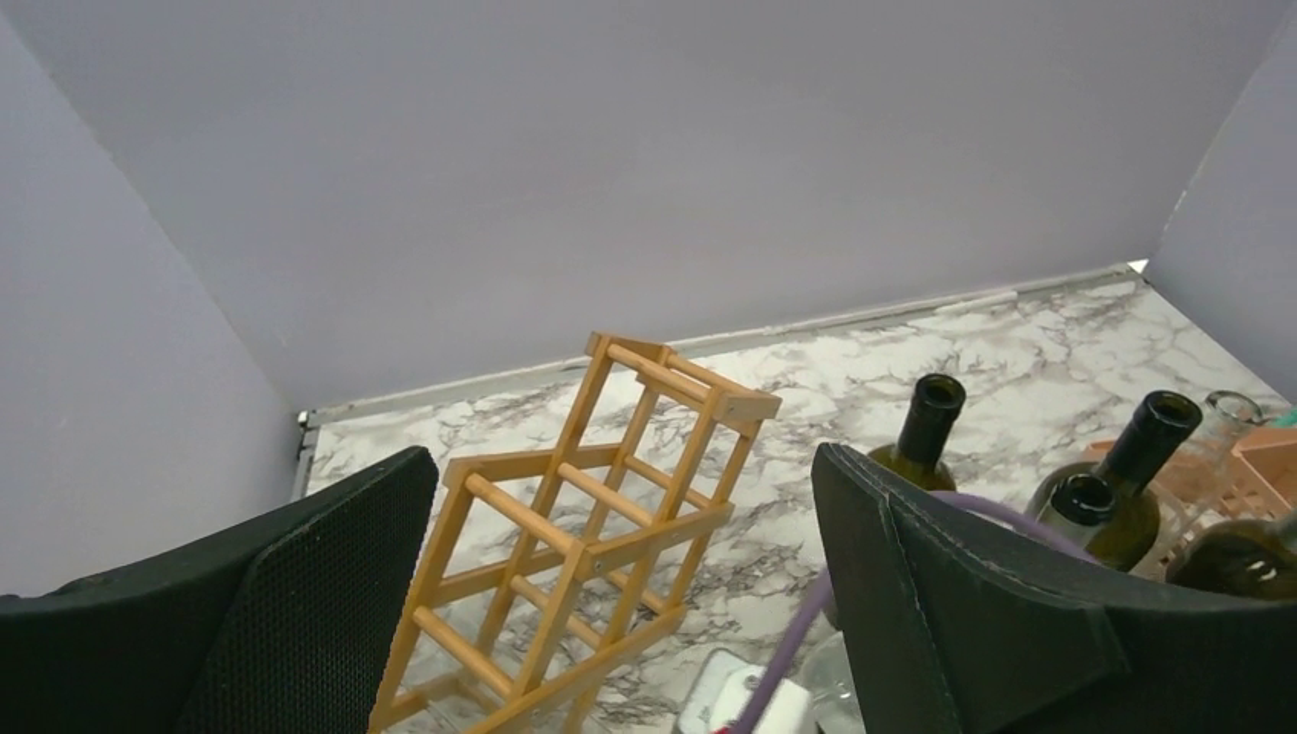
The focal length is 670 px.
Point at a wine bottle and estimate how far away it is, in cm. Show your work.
Position in the image: (1079, 511)
Edge pixels: (1063, 535), (1099, 478)
Size in pixels = √((1099 − 1063)² + (535 − 478)²) = 67 px
Physical size ≈ 3.5 cm
Depth = focal length × physical size ÷ size in pixels = 670 × 3.5 ÷ 67 = 35.0 cm
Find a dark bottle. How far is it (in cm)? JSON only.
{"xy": [912, 457], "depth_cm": 43.3}
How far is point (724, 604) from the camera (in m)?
0.61
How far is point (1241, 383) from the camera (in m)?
0.76
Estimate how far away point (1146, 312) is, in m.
0.86
